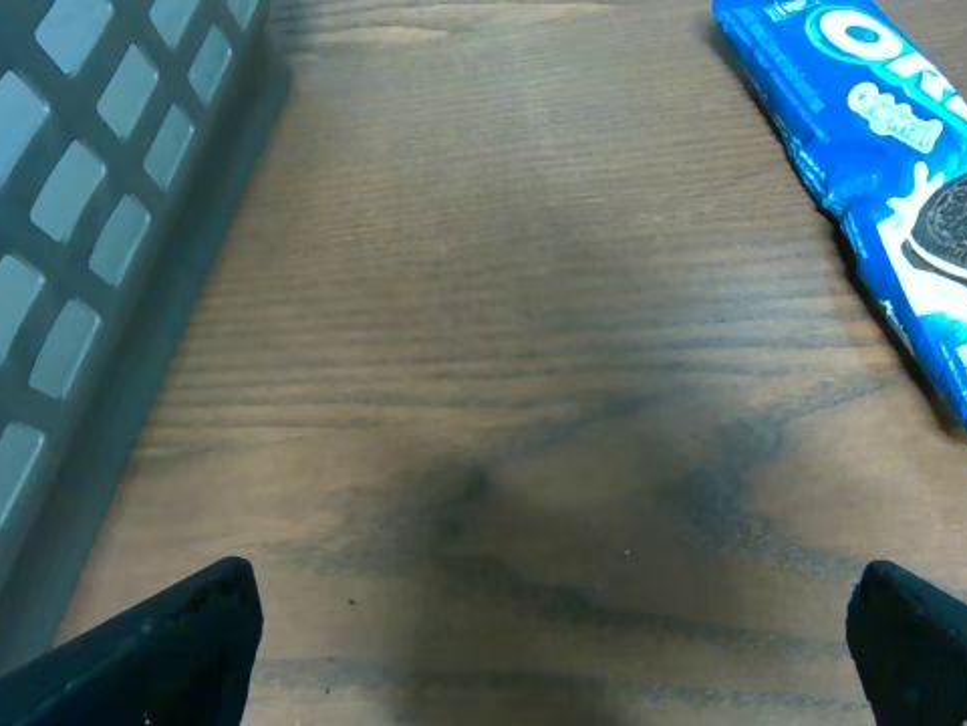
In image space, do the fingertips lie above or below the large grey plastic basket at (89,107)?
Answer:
Below.
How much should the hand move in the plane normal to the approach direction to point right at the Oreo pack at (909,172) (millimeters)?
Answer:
109 mm right / 38 mm up.
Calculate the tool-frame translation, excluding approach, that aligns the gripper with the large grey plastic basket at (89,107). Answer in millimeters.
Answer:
120 mm left / 58 mm up.
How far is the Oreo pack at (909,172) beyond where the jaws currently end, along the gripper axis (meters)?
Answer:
About 0.130 m.
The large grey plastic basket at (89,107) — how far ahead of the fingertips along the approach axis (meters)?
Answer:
About 0.110 m.
